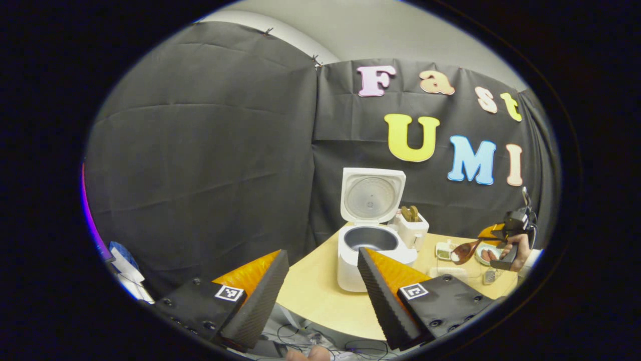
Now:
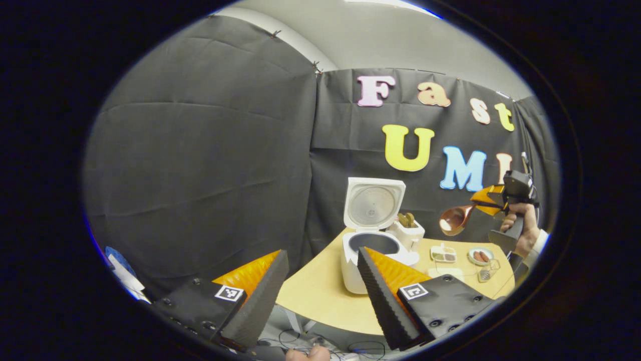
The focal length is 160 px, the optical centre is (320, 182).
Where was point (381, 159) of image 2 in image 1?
[385, 150]
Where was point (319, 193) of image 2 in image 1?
[323, 185]
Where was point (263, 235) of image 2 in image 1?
[264, 228]
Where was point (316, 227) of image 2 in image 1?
[320, 220]
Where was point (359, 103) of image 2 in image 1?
[360, 93]
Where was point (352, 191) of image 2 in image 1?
[348, 182]
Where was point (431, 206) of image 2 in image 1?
[439, 199]
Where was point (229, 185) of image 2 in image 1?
[228, 179]
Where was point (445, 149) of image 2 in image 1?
[452, 139]
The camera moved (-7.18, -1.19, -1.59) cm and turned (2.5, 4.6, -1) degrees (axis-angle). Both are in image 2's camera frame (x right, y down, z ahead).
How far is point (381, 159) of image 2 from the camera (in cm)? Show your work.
Match in image 1: (385, 150)
Lens distortion: too large to triangulate
Depth ≈ 105.3 cm
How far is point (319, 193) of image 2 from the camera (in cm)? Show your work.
Match in image 1: (323, 185)
Lens distortion: small
Corrected for the turn = (323, 185) rotated by (-2.5, -4.6, 1) degrees = (310, 192)
Disparity in x = 310 - 319 = -9 px, too small to triangulate
Depth ≈ 126.6 cm
